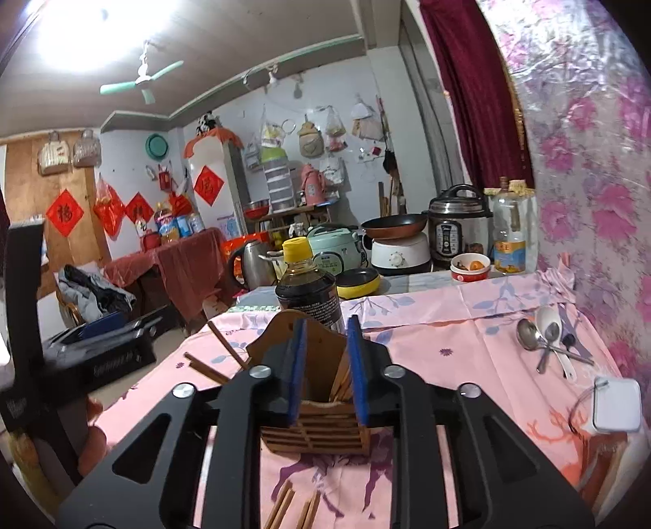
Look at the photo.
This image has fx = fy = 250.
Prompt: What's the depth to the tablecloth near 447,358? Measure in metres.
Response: 0.4 metres

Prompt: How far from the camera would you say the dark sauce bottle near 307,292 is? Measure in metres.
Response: 0.3 metres

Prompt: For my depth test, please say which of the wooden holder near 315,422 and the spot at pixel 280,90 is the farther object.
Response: The spot at pixel 280,90

